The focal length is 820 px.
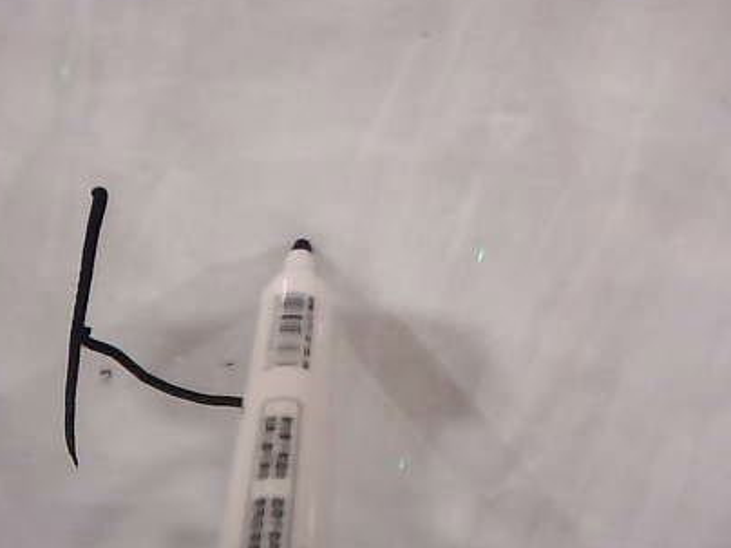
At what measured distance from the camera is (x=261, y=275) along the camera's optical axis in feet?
0.622

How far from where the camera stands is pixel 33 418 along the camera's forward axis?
8.35 inches

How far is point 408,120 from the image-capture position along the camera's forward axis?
0.173m

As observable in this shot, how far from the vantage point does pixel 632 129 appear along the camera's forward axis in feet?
0.551

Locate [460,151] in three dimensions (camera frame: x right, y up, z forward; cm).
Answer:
(2.0, 2.6, 17.4)

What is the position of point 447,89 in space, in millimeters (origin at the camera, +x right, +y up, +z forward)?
(17, 37, 170)

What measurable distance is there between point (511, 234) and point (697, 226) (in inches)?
1.47

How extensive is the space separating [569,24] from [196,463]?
0.448 ft

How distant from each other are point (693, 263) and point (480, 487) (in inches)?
2.88

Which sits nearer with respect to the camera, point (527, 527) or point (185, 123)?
point (185, 123)

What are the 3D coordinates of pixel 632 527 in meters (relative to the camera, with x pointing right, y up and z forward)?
(0.065, -0.062, 0.201)

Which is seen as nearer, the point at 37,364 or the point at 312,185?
the point at 312,185

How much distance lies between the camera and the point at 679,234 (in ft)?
0.571

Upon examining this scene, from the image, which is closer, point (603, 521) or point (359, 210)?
point (359, 210)

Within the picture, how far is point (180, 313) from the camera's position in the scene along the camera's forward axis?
0.196m

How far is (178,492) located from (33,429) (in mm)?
42

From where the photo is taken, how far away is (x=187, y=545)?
0.221m

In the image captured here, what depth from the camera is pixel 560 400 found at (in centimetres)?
19.1

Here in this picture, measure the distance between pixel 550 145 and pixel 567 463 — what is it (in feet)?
0.252

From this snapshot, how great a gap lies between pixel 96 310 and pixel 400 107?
8.9 cm

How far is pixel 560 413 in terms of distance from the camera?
192 mm
